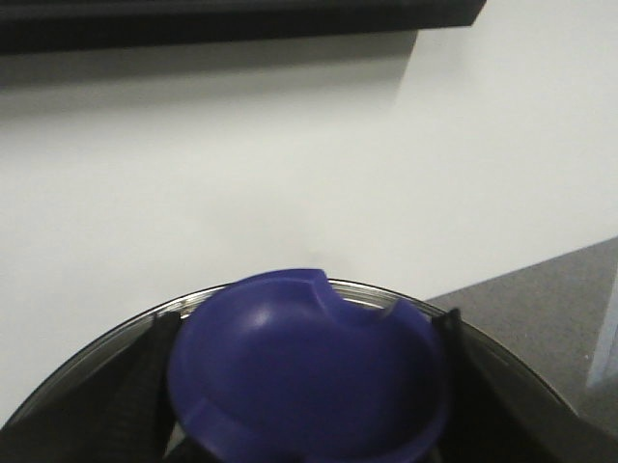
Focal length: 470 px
- Looking at this photo, what's the depth of the spot at x=251, y=353 (centimetres)?
- It's about 10.6 centimeters away.
- For this photo, is the spot at x=597, y=107 or the spot at x=62, y=132 closer to the camera?
- The spot at x=62, y=132, it seems.
- Is the spot at x=388, y=217 in front of the spot at x=578, y=437, as seen from the camera?
- no
- How distant is the spot at x=388, y=217 from the spot at x=251, y=353 (centimetres)?
- It's about 38.3 centimeters.
- Is the spot at x=429, y=164 located more distant from the camera compared to the spot at x=41, y=439?
- yes
